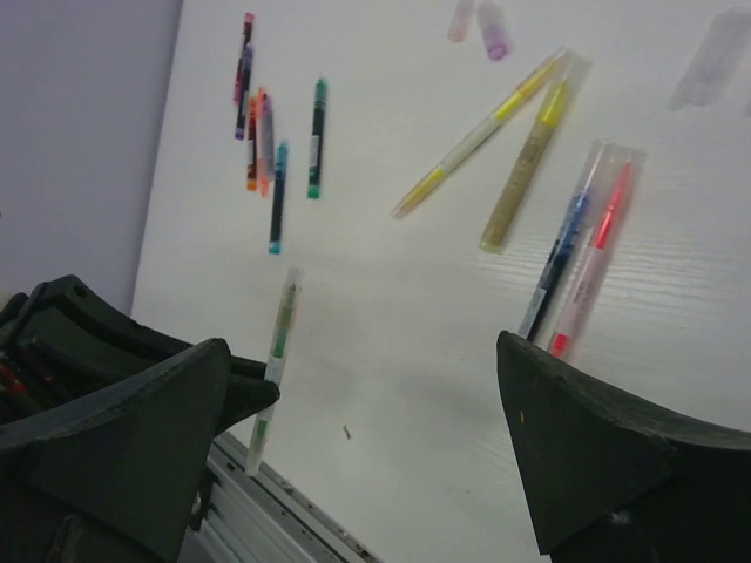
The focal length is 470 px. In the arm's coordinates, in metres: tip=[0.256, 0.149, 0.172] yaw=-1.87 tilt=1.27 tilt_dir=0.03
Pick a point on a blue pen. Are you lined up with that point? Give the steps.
Blue pen: at (580, 205)
Going straight down, the gripper lands at: (567, 367)
Gap right in the picture ≈ 0.021 m
Gap up in the picture ≈ 0.084 m
Picture right, in the arm's axes = (cos(yaw), sin(yaw)) = (cos(-1.87), sin(-1.87)) = (-0.295, -0.956)
Picture up, in the arm's axes = (-sin(yaw), cos(yaw)) = (0.956, -0.295)
Move = gap right × picture right + gap up × picture up = 0.021 × (-0.295, -0.956) + 0.084 × (0.956, -0.295) = (0.074, -0.045) m
Goal = tip + move = (0.256, 0.149) + (0.074, -0.045) = (0.330, 0.104) m
Length of the move = √(0.074² + (-0.045)²) = 0.087 m
Lined up (within 0.02 m)? 0.087 ≥ 0.02, so no
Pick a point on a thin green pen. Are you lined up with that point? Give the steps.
Thin green pen: at (285, 317)
Going straight down, the gripper lands at: (567, 367)
Gap right in the picture ≈ -0.108 m
Gap up in the picture ≈ 0.030 m
Picture right, in the arm's axes = (cos(yaw), sin(yaw)) = (cos(-1.87), sin(-1.87)) = (-0.295, -0.956)
Picture up, in the arm's axes = (-sin(yaw), cos(yaw)) = (0.956, -0.295)
Move = gap right × picture right + gap up × picture up = -0.108 × (-0.295, -0.956) + 0.030 × (0.956, -0.295) = (0.061, 0.094) m
Goal = tip + move = (0.256, 0.149) + (0.061, 0.094) = (0.317, 0.243) m
Length of the move = √(0.061² + 0.094²) = 0.112 m
Lined up (within 0.02 m)? 0.112 ≥ 0.02, so no
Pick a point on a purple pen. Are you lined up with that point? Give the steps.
Purple pen: at (486, 22)
Going straight down, the gripper lands at: (567, 367)
Gap right in the picture ≈ -0.020 m
Gap up in the picture ≈ 0.229 m
Picture right, in the arm's axes = (cos(yaw), sin(yaw)) = (cos(-1.87), sin(-1.87)) = (-0.295, -0.956)
Picture up, in the arm's axes = (-sin(yaw), cos(yaw)) = (0.956, -0.295)
Move = gap right × picture right + gap up × picture up = -0.020 × (-0.295, -0.956) + 0.229 × (0.956, -0.295) = (0.225, -0.048) m
Goal = tip + move = (0.256, 0.149) + (0.225, -0.048) = (0.481, 0.101) m
Length of the move = √(0.225² + (-0.048)²) = 0.230 m
Lined up (within 0.02 m)? 0.230 ≥ 0.02, so no
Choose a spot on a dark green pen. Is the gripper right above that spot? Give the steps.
Dark green pen: at (319, 108)
Going straight down, the gripper lands at: (567, 367)
Gap right in the picture ≈ -0.197 m
Gap up in the picture ≈ 0.251 m
Picture right, in the arm's axes = (cos(yaw), sin(yaw)) = (cos(-1.87), sin(-1.87)) = (-0.295, -0.956)
Picture up, in the arm's axes = (-sin(yaw), cos(yaw)) = (0.956, -0.295)
Move = gap right × picture right + gap up × picture up = -0.197 × (-0.295, -0.956) + 0.251 × (0.956, -0.295) = (0.298, 0.114) m
Goal = tip + move = (0.256, 0.149) + (0.298, 0.114) = (0.554, 0.263) m
Length of the move = √(0.298² + 0.114²) = 0.319 m
Lined up (within 0.02 m)? 0.319 ≥ 0.02, so no
